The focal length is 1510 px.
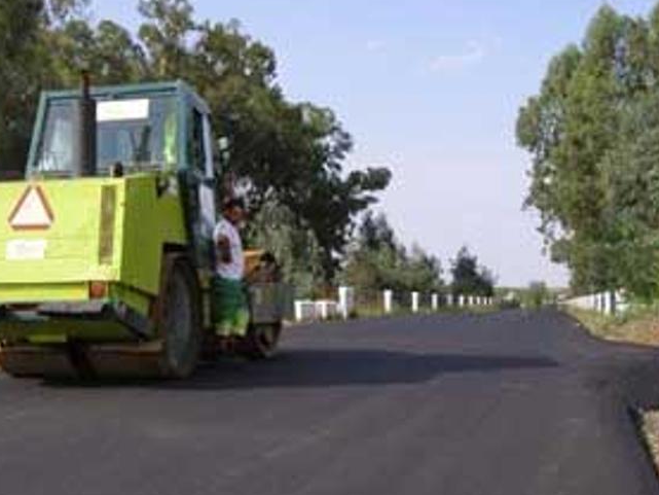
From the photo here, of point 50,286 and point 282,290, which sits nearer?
point 50,286

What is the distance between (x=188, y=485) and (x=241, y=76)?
47.9 m

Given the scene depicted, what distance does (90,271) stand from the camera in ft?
45.7

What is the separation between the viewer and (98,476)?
30.2ft

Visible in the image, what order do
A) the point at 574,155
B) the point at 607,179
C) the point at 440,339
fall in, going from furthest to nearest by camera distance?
the point at 574,155, the point at 607,179, the point at 440,339

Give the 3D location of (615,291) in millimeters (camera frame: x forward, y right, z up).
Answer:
(44324, 8385, -1297)

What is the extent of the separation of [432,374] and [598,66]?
54.1 metres

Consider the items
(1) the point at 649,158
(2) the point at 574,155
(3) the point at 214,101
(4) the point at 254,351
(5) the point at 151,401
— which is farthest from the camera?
(2) the point at 574,155

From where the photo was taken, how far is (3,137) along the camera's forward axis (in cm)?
3255

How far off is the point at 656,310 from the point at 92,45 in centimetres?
2562

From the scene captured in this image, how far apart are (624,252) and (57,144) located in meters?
24.7

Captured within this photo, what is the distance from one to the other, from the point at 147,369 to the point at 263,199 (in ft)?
148

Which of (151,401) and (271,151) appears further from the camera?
(271,151)

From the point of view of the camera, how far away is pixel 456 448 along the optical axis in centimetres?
1068

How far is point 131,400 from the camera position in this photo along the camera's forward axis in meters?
13.2

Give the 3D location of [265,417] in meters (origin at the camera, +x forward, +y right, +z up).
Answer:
(12.22, -0.52, -1.38)

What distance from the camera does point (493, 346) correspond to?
23.0 metres

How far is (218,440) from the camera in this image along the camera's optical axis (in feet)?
35.4

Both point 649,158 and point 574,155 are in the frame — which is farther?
point 574,155

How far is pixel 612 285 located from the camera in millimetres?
45921

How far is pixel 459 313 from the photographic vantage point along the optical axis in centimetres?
5981

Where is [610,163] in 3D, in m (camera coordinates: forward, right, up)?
(46.41, 8.62, 2.59)

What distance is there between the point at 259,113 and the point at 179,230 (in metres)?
41.1
